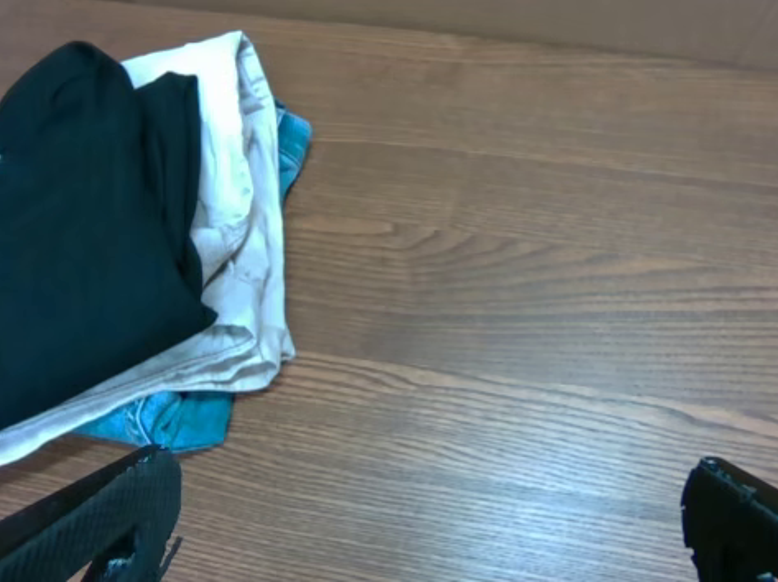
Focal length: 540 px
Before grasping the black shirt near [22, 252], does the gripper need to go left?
Yes

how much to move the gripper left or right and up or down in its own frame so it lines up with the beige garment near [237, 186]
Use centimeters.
Left by 13.3 centimeters, then down by 2.5 centimeters

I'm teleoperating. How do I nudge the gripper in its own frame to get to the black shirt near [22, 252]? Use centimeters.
Left by 22.0 centimeters, then down by 3.5 centimeters, then forward by 18.9 centimeters

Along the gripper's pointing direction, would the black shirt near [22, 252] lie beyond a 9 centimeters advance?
Yes

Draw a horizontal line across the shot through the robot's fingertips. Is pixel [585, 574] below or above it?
Below

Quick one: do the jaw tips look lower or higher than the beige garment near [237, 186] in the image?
Lower

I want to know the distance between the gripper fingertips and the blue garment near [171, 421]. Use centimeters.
29.0 centimeters

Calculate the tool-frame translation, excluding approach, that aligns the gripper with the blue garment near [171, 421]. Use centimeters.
Left by 16.4 centimeters, then down by 14.8 centimeters

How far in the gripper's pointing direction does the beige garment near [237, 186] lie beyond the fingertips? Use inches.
11.0 inches

